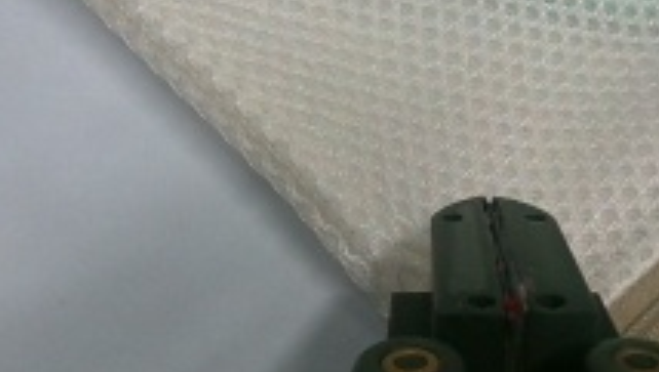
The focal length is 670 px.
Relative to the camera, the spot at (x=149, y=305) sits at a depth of 0.11 metres.
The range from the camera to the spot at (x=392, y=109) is 0.13 metres.
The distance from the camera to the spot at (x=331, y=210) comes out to 0.12 metres.
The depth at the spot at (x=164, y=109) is 0.13 metres.
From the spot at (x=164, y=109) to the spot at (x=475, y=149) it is 0.06 metres.
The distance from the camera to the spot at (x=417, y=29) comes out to 0.13 metres.
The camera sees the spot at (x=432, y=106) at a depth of 0.13 metres.
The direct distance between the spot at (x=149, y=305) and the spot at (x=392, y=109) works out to 0.06 metres.
